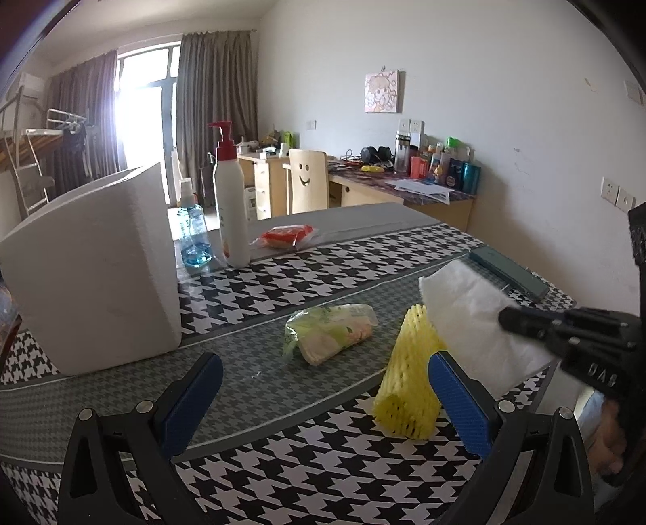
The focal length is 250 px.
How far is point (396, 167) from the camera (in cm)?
113.3
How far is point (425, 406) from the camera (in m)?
0.13
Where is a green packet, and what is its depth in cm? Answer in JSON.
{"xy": [321, 330], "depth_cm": 20.3}
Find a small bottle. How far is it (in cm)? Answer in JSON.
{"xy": [194, 241], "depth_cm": 31.2}
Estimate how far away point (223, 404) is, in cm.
16.2
